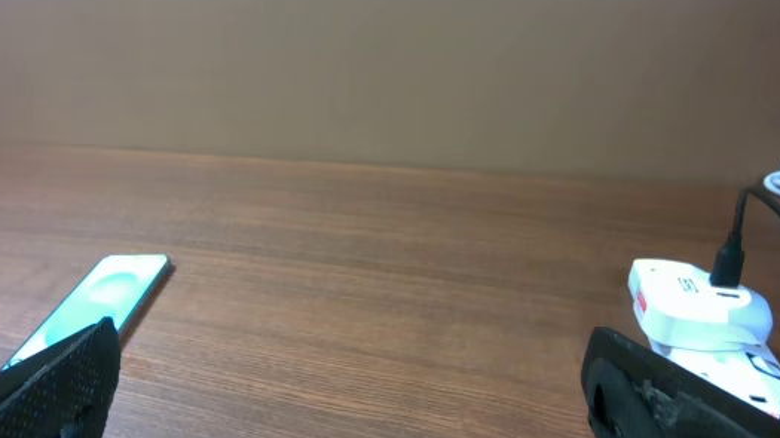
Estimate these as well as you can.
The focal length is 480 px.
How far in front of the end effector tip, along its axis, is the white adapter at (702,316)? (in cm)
15.7
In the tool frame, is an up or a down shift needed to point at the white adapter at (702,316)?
down
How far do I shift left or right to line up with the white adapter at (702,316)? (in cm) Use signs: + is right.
+21.2
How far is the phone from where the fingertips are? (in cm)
38.2
